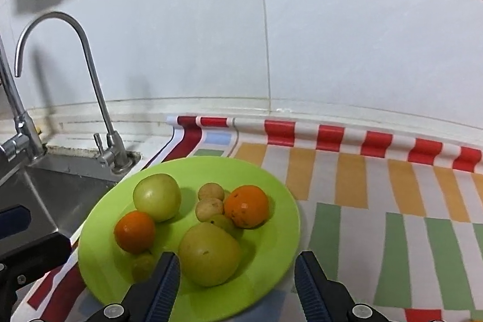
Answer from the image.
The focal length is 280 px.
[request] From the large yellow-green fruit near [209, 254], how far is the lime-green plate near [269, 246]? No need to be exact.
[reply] From the large yellow-green fruit near [209, 254] to the lime-green plate near [269, 246] it is 7 cm.
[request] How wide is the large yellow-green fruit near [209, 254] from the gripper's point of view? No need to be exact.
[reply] The true width of the large yellow-green fruit near [209, 254] is 5 cm.
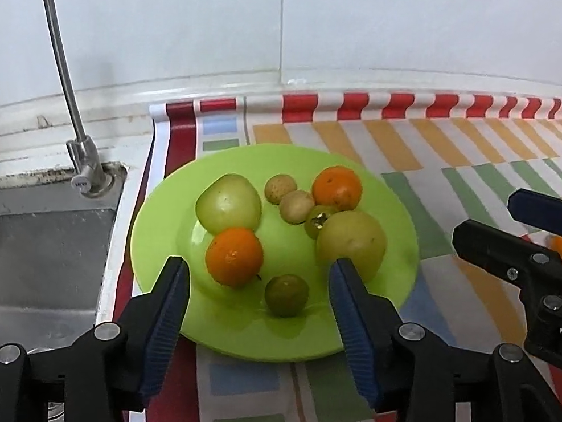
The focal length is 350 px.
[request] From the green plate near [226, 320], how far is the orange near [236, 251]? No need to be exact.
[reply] From the green plate near [226, 320] to the orange near [236, 251] it is 5 cm.
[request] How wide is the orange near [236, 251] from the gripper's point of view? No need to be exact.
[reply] The true width of the orange near [236, 251] is 4 cm.
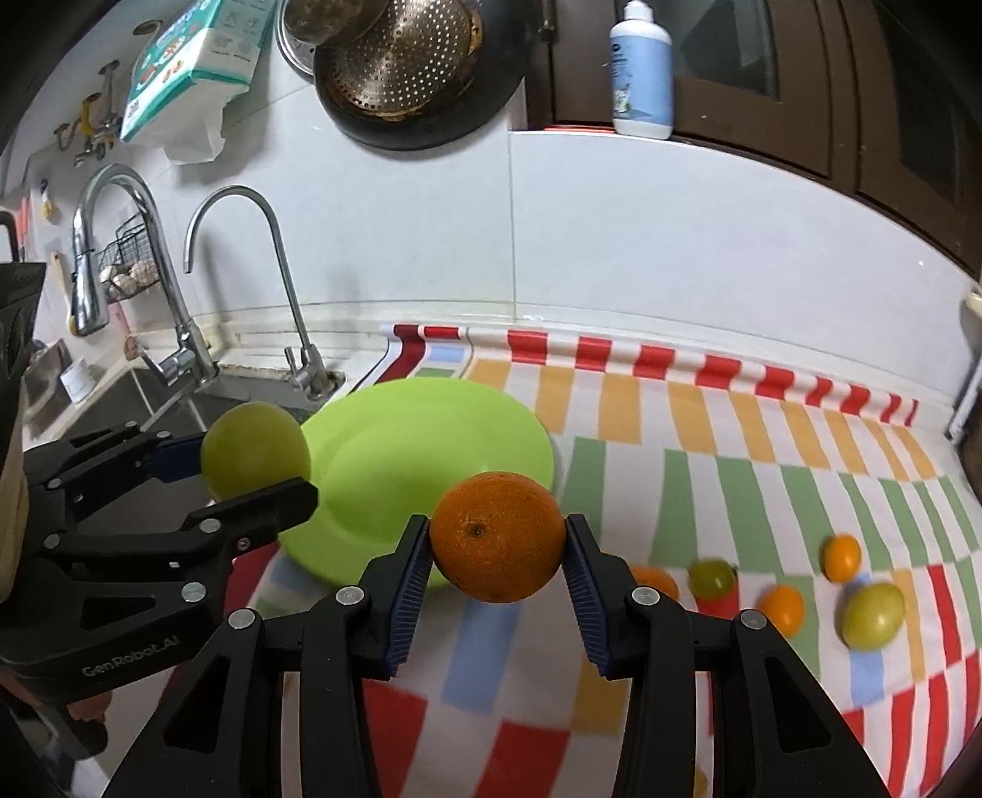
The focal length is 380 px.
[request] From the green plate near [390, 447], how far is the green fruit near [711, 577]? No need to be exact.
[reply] From the green plate near [390, 447] to the green fruit near [711, 577] it is 26 cm.
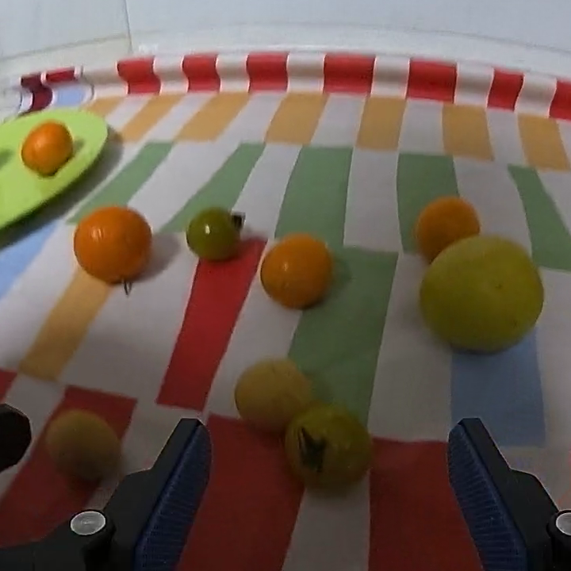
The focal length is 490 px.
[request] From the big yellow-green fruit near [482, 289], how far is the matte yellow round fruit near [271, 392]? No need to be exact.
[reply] From the big yellow-green fruit near [482, 289] to the matte yellow round fruit near [271, 392] it is 9 cm.
